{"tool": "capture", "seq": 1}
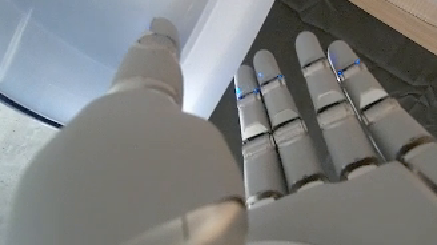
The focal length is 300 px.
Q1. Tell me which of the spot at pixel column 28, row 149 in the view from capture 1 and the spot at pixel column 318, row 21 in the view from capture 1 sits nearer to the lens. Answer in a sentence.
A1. For the spot at pixel column 28, row 149 in the view from capture 1 versus the spot at pixel column 318, row 21 in the view from capture 1, closer to the camera is the spot at pixel column 318, row 21 in the view from capture 1.

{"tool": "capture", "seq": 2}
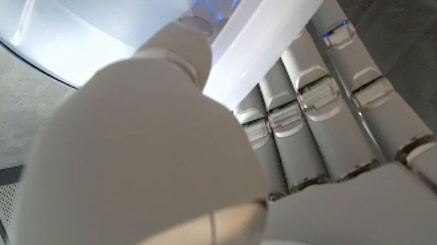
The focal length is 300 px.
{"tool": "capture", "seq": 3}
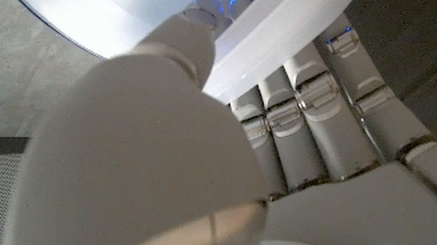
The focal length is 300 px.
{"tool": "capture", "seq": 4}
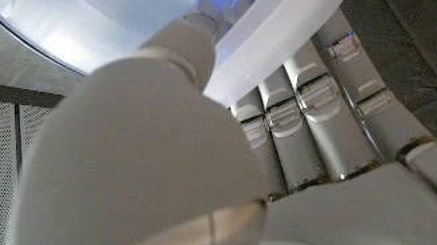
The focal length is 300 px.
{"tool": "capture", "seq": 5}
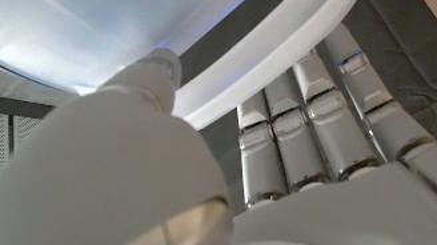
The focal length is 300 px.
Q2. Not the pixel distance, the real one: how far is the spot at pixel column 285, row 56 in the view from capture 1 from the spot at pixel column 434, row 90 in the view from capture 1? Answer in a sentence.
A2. The real-world distance between the spot at pixel column 285, row 56 in the view from capture 1 and the spot at pixel column 434, row 90 in the view from capture 1 is approximately 40.3 cm.

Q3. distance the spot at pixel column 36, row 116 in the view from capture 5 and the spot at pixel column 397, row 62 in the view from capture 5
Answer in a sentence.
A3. Measured in 3D, the distance from the spot at pixel column 36, row 116 in the view from capture 5 to the spot at pixel column 397, row 62 in the view from capture 5 is 157.5 cm.

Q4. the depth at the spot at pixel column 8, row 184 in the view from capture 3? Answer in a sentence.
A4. The picture puts the spot at pixel column 8, row 184 in the view from capture 3 at a depth of 133.4 cm.

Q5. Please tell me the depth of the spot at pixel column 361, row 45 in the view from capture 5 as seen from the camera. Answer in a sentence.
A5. As far as I can tell, the spot at pixel column 361, row 45 in the view from capture 5 is 61.7 cm from the camera.

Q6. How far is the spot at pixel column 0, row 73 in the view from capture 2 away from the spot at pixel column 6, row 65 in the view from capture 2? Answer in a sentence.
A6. The segment joining the spot at pixel column 0, row 73 in the view from capture 2 and the spot at pixel column 6, row 65 in the view from capture 2 has a length of 3.3 cm.

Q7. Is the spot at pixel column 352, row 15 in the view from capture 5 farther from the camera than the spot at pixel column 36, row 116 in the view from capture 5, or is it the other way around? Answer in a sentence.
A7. Of the spot at pixel column 352, row 15 in the view from capture 5 and the spot at pixel column 36, row 116 in the view from capture 5, the one farther from the camera is the spot at pixel column 36, row 116 in the view from capture 5.

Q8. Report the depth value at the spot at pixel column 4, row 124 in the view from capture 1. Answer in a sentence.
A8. Along the camera's viewing axis, the spot at pixel column 4, row 124 in the view from capture 1 is 111.3 cm out.

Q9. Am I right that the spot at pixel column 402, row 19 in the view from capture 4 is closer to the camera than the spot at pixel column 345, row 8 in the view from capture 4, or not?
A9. Yes.

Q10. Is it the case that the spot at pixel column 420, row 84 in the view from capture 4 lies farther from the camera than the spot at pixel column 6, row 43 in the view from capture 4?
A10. No.

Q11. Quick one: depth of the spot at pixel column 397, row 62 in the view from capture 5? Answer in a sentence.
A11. The camera is separated from the spot at pixel column 397, row 62 in the view from capture 5 by 56.0 cm.

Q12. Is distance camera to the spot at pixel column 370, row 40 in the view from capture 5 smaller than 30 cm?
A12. No.

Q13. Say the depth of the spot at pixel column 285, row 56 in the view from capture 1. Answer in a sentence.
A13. The spot at pixel column 285, row 56 in the view from capture 1 appears at a camera distance of 83.8 cm.

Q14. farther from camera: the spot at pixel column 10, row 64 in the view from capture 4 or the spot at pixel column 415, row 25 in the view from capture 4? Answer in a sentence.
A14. Of the spot at pixel column 10, row 64 in the view from capture 4 and the spot at pixel column 415, row 25 in the view from capture 4, the more remote from the camera is the spot at pixel column 10, row 64 in the view from capture 4.

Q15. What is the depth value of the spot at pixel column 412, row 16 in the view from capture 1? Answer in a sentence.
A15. Seen from the camera, the spot at pixel column 412, row 16 in the view from capture 1 lies at a depth of 46.6 cm.

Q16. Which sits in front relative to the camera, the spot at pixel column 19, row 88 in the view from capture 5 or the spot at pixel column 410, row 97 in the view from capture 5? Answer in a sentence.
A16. Out of the spot at pixel column 19, row 88 in the view from capture 5 and the spot at pixel column 410, row 97 in the view from capture 5, closest to the camera is the spot at pixel column 410, row 97 in the view from capture 5.

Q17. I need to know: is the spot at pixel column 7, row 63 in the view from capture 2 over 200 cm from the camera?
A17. No.

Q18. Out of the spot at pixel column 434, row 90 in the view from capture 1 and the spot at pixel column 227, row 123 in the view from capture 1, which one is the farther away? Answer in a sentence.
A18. Between the spot at pixel column 434, row 90 in the view from capture 1 and the spot at pixel column 227, row 123 in the view from capture 1, the more distant from the lens is the spot at pixel column 227, row 123 in the view from capture 1.

